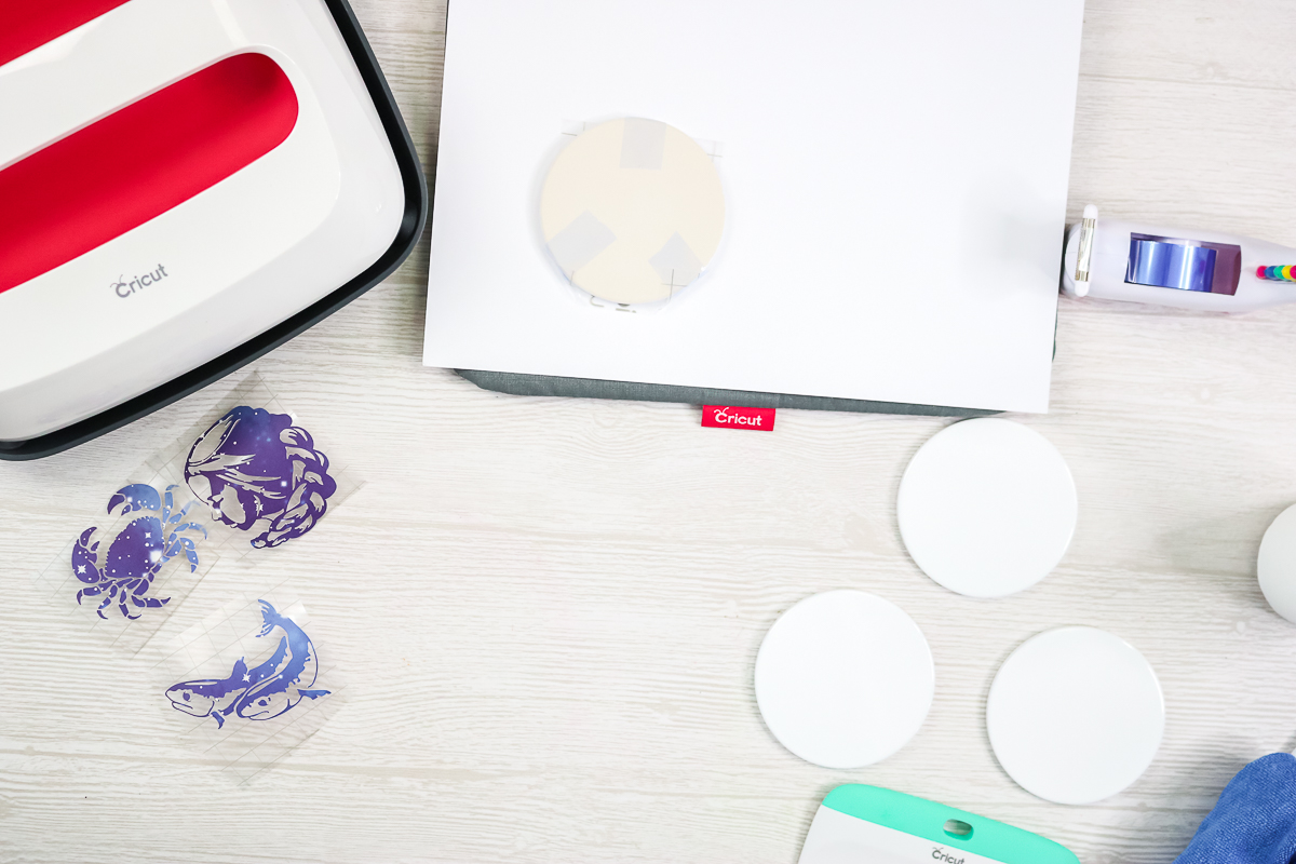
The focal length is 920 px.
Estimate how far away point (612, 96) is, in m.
0.475
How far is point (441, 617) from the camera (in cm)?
49.9
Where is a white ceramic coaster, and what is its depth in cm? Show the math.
Pixel: (633, 210)
Endpoints: (585, 291), (679, 131)
Apparent size = sqrt((679 - 585)**2 + (291 - 131)**2) = 186 px
True size ~ 9.4 cm
Distance = focal length * true size / apparent size = 920 * 9.4 / 186 = 46.5 cm
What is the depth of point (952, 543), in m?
0.497
